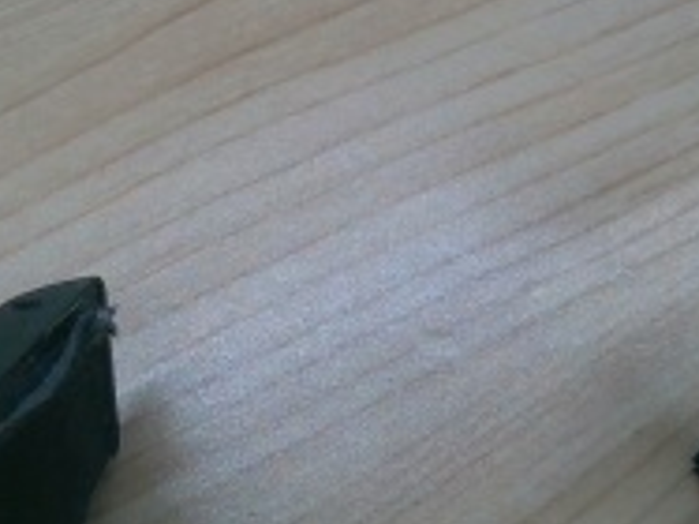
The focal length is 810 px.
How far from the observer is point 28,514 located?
70 millimetres

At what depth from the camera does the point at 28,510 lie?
0.230 ft

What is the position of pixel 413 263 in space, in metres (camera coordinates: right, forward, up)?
(0.009, 0.119, 0.000)

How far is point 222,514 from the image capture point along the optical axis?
10.1 cm

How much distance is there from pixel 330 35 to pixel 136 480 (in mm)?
80

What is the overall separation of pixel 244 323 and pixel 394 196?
0.030 m

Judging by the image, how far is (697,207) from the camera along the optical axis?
4.91 inches

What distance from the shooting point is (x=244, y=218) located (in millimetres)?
122

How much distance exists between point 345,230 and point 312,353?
0.80 inches

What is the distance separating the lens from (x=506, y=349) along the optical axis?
11.3cm

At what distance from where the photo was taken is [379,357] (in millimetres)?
112

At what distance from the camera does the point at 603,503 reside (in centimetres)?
10.3

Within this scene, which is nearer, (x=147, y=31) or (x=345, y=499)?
(x=345, y=499)

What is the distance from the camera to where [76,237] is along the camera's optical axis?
119mm

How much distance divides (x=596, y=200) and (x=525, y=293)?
0.020 m

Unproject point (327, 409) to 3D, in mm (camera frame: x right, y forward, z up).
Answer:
(-3, 108, -20)

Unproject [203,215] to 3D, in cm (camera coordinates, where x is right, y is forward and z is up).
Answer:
(-2.2, 12.2, 0.7)

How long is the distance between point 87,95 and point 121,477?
6.3cm

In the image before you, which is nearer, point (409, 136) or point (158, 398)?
point (158, 398)

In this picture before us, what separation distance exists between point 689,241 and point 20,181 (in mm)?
101
